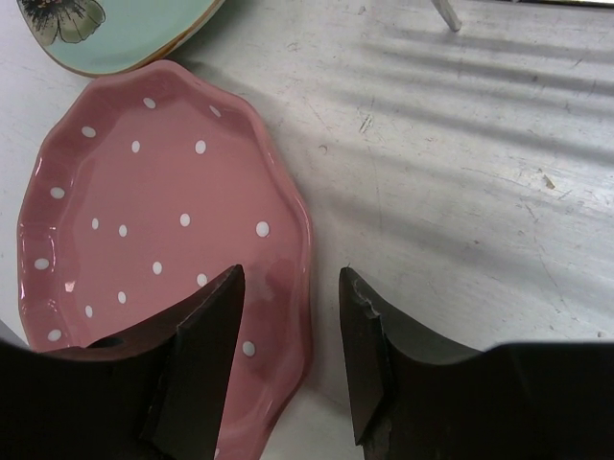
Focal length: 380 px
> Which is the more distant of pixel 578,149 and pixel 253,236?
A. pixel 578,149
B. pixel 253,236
B
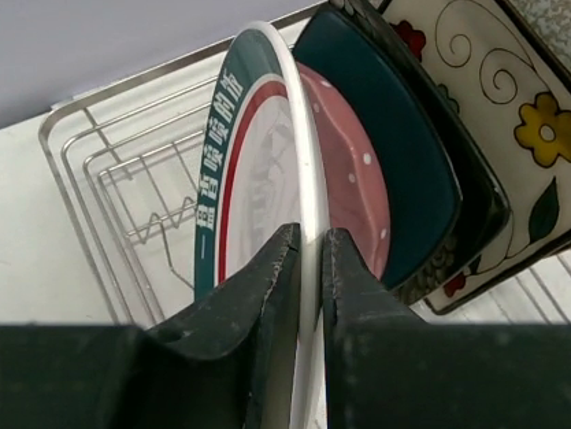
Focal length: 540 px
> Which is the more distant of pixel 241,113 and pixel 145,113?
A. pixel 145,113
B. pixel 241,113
A
